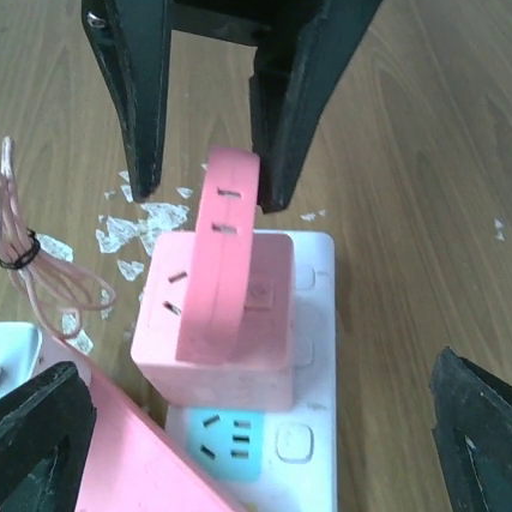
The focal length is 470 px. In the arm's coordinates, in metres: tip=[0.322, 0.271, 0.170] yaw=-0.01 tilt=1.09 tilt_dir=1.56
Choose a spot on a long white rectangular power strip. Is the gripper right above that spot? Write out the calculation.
Long white rectangular power strip: at (275, 458)
Where the gripper would land: (265, 479)
Gap right in the picture ~ 0.005 m
Gap up in the picture ~ 0.008 m
Picture right, in the arm's axes = (cos(yaw), sin(yaw)) = (cos(-0.01), sin(-0.01)) = (1.000, -0.010)
Picture up, in the arm's axes = (-sin(yaw), cos(yaw)) = (0.010, 1.000)
Move = gap right * picture right + gap up * picture up = 0.005 * (1.000, -0.010) + 0.008 * (0.010, 1.000) = (0.005, 0.008) m
Goal = tip + move = (0.322, 0.271) + (0.005, 0.008) = (0.327, 0.279) m
Distance to move = sqrt(0.005**2 + 0.008**2) = 0.009 m
Lined up (within 0.02 m)? 0.009 < 0.02, so yes
